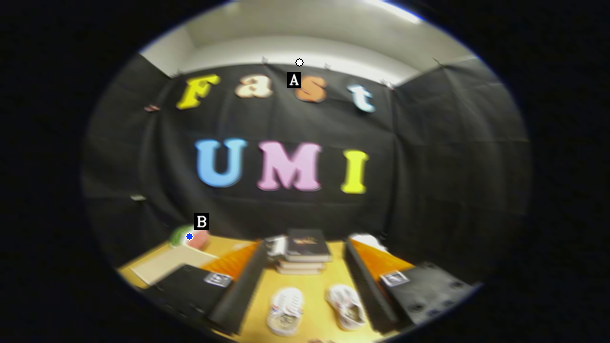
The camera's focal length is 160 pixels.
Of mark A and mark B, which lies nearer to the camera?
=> mark B
